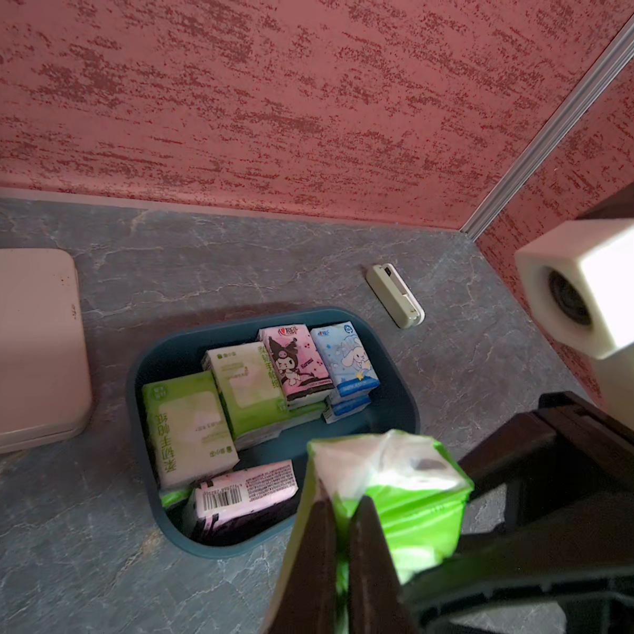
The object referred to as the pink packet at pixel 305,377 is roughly 7.6 centimetres long.
